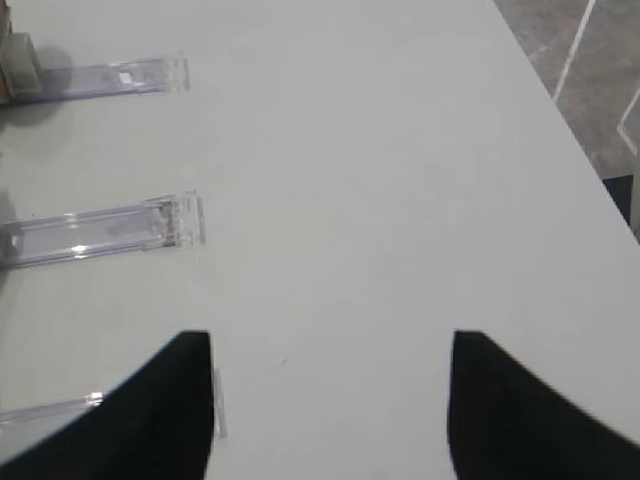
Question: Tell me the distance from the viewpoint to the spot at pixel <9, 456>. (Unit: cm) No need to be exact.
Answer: 32 cm

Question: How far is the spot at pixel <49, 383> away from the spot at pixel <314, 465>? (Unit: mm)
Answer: 151 mm

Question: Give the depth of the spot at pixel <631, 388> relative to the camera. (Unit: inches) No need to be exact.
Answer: 13 in

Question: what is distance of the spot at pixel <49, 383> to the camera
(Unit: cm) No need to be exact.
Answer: 34 cm

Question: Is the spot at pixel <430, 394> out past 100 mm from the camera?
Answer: yes

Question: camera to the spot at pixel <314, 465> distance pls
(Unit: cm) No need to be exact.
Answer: 32 cm

